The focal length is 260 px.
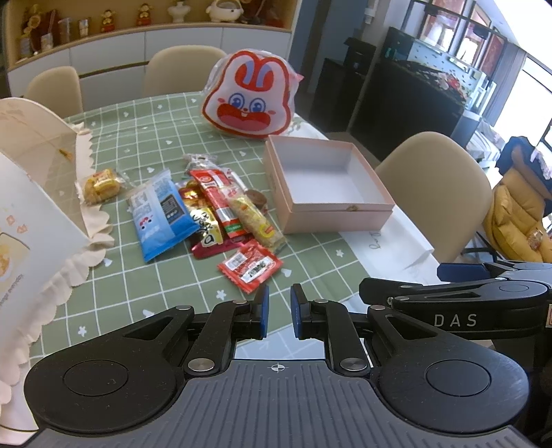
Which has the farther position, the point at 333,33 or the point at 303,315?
the point at 333,33

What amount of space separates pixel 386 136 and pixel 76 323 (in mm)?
2484

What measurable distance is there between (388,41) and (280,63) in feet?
6.723

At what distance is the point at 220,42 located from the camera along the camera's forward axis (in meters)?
1.120

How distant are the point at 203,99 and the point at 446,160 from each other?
0.720m

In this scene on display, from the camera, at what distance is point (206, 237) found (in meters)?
0.362

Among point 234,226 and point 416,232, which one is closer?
point 234,226

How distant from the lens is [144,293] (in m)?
0.299

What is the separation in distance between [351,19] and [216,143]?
2754 millimetres

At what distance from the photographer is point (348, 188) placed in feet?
1.756

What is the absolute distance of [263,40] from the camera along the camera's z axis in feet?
3.968

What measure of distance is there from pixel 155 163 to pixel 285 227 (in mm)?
300

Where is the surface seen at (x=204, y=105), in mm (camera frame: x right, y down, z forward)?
(-168, -281, 530)

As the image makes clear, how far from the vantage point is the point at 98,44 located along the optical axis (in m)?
0.801

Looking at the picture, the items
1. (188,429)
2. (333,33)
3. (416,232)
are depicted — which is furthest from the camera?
(333,33)

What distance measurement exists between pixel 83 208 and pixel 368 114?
250.6 cm

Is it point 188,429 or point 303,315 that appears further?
point 303,315

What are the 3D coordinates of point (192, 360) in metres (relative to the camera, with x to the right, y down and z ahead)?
(-0.023, 0.036, 0.061)

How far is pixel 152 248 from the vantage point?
33.2 cm

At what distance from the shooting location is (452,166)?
0.647 metres

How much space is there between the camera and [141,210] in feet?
1.188

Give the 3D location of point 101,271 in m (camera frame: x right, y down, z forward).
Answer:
(-0.248, 0.062, 0.301)

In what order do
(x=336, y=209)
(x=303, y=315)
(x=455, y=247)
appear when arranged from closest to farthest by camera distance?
(x=303, y=315) → (x=336, y=209) → (x=455, y=247)
